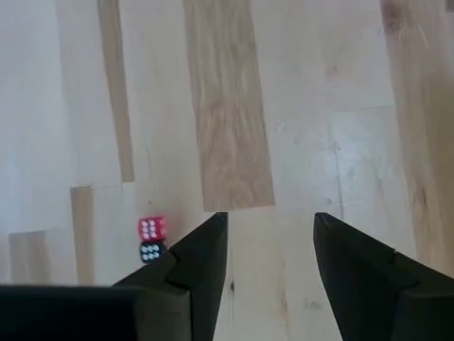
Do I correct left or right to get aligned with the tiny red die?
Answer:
left
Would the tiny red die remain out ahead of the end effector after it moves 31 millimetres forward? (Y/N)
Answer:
Y
